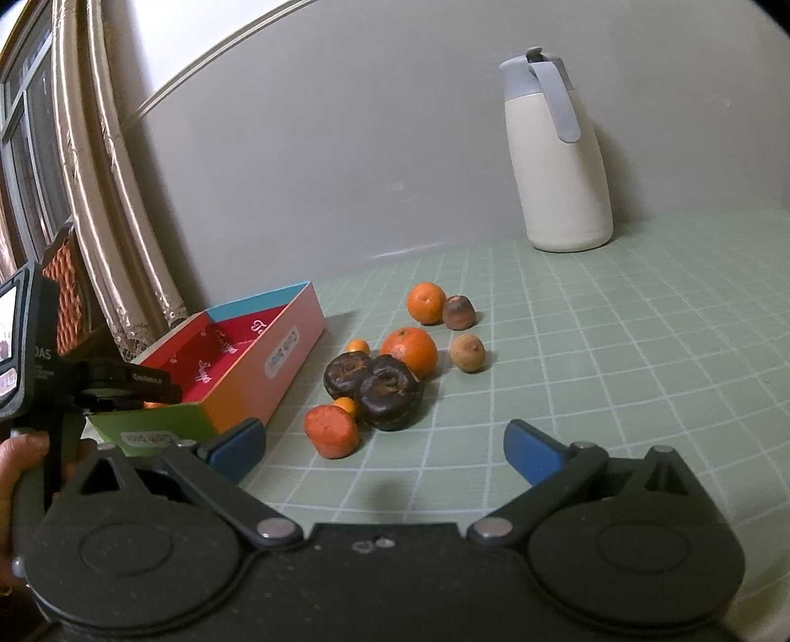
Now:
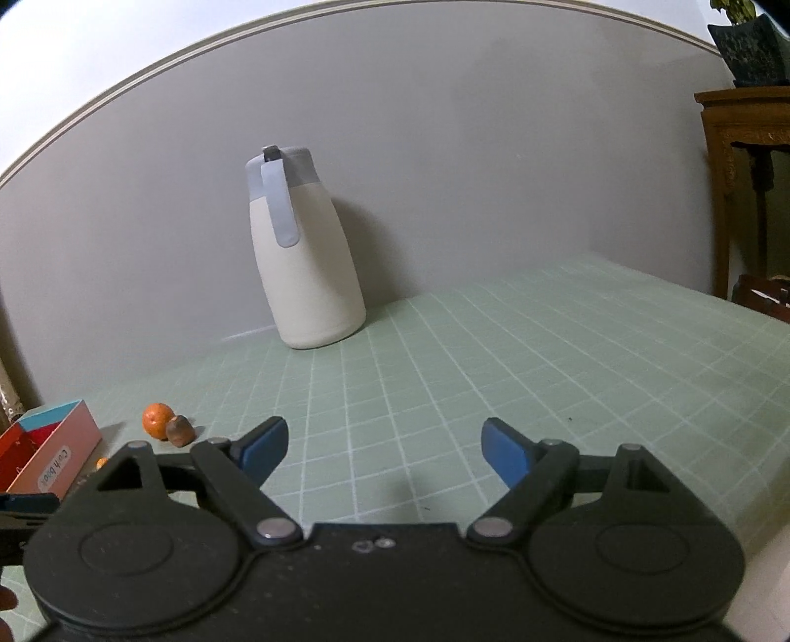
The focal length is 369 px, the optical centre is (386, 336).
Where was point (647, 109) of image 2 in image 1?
out of view
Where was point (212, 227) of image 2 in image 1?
[446, 127]
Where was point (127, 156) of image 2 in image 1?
[337, 54]
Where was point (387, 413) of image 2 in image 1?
[687, 307]
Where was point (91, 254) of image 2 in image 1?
[293, 149]
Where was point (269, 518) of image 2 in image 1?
on the gripper
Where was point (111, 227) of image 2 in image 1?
[320, 122]
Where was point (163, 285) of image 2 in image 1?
[384, 182]
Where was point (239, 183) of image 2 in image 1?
[475, 87]
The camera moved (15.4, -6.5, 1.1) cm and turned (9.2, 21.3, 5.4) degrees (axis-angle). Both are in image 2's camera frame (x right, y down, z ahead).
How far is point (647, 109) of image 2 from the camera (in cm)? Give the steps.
Same point in image 1: out of view, so can't triangulate
Depth: about 53.2 cm
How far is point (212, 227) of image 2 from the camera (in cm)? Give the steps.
Same point in image 1: (446, 127)
Lens distortion: too large to triangulate
Depth: about 54.6 cm
